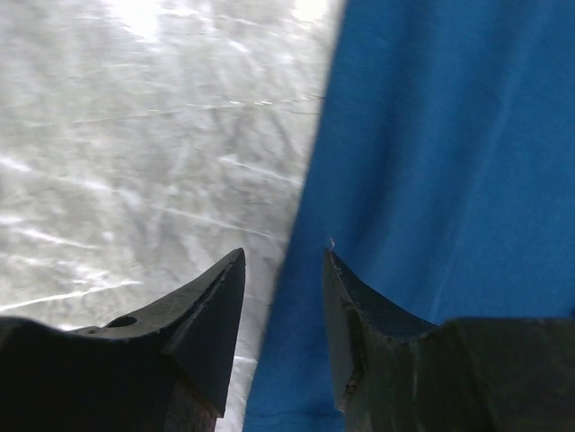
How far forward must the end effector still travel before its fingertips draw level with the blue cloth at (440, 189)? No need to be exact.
Roughly 1 in
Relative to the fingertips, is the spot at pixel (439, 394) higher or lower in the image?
Lower
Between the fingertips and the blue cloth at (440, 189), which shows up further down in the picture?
The fingertips
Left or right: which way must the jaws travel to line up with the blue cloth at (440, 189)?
Right
